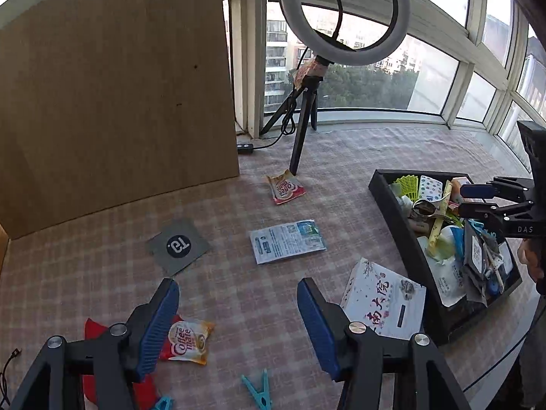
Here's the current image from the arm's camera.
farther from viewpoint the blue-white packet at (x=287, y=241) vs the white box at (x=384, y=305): blue-white packet
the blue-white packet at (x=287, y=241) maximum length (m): 0.11
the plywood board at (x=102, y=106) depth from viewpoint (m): 0.27
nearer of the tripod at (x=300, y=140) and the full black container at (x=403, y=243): full black container
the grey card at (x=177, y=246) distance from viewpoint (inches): 13
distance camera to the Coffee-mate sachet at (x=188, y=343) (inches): 10
